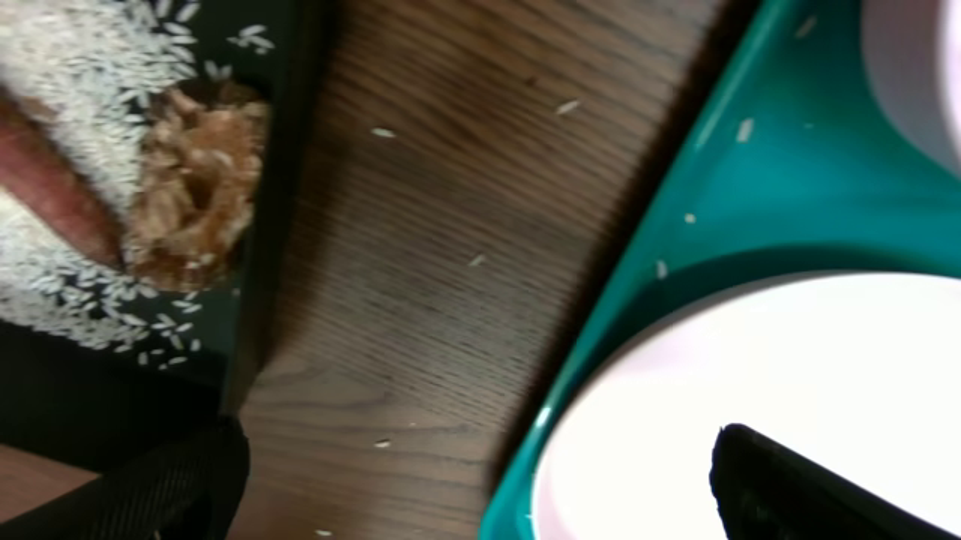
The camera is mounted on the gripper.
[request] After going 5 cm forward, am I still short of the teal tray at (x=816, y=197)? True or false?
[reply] true
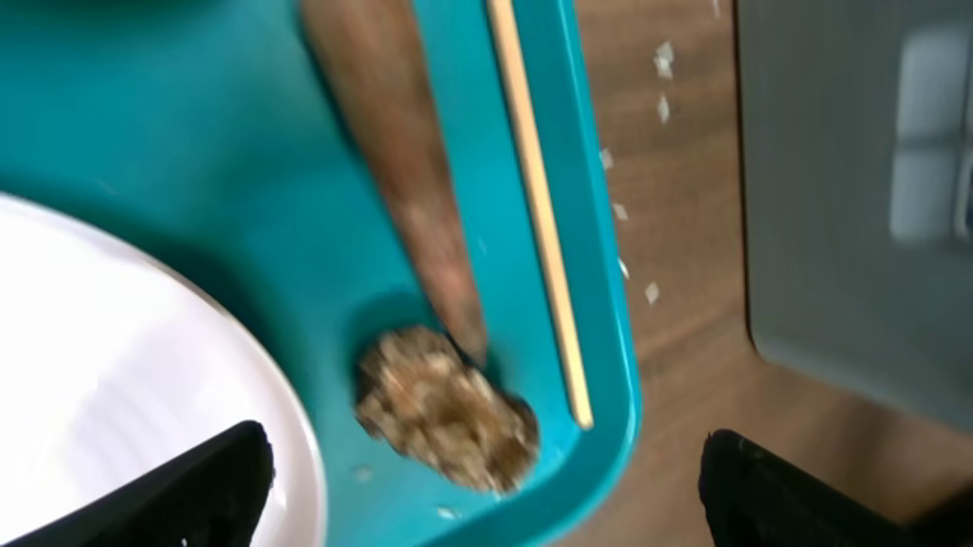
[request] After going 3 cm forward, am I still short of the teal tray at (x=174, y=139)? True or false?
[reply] true
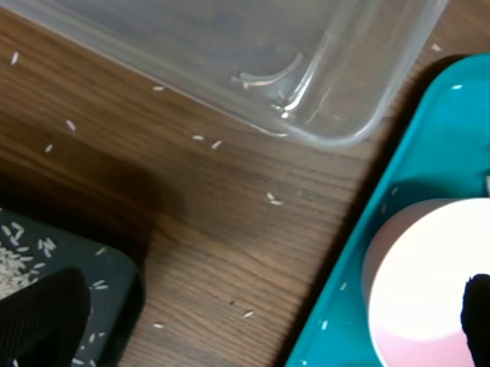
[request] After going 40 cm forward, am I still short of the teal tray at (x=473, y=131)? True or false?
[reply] false
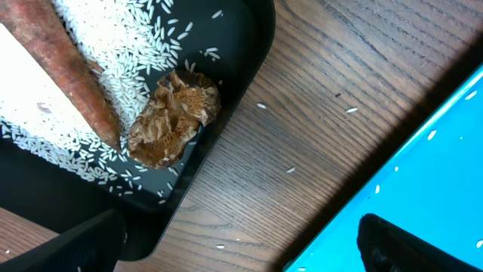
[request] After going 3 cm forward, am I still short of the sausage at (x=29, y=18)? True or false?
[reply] true
